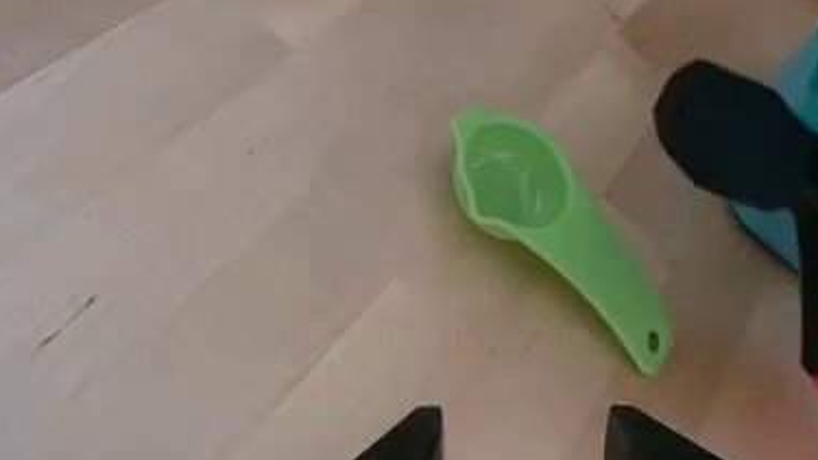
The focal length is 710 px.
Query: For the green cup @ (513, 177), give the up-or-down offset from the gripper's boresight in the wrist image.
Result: 0.005 m up.
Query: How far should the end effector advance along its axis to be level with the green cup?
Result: 0.210 m.
